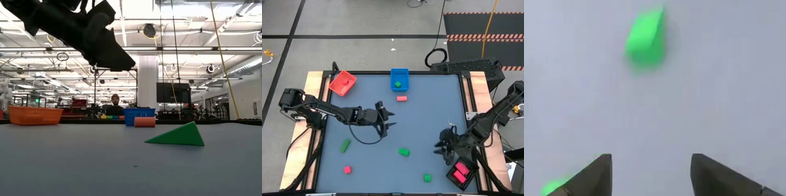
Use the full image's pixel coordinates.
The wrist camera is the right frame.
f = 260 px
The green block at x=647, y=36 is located 0.168 m from the end effector's fingertips.
